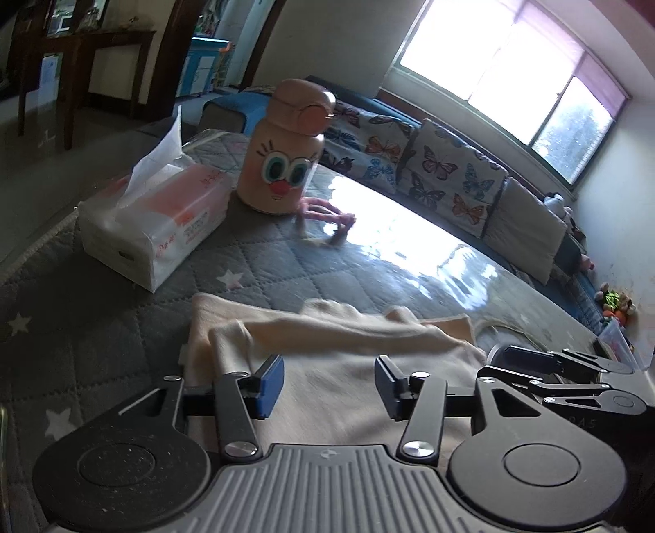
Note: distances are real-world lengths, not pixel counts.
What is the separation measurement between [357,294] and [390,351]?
8.3 cm

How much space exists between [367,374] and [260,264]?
0.465ft

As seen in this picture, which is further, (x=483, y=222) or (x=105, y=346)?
(x=483, y=222)

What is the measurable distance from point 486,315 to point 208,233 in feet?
1.223

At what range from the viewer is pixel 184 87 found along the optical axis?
227.8cm

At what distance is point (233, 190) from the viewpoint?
1.147ft

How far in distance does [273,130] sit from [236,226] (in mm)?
107

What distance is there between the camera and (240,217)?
0.319m

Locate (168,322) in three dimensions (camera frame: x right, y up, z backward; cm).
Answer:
(-11.9, -2.5, -20.0)

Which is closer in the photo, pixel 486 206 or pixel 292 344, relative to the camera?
pixel 292 344

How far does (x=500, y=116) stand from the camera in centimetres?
203.6

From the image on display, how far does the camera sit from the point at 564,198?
218.3 centimetres

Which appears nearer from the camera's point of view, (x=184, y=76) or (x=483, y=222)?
(x=483, y=222)

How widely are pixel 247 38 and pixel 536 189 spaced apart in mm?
3556

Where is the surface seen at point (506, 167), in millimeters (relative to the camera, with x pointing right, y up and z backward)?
(1444, 993, -2057)

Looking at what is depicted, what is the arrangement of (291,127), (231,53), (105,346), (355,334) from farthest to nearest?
(231,53), (291,127), (355,334), (105,346)

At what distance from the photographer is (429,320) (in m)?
0.309

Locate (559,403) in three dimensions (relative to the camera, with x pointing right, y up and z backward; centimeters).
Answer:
(13.6, -6.8, -13.3)

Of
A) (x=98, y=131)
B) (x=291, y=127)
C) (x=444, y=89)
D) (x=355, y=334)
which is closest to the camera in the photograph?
(x=355, y=334)

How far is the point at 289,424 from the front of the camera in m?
0.164

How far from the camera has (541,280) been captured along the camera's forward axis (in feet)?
5.474

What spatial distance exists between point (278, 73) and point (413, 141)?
3.116ft

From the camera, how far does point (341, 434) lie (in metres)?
0.173
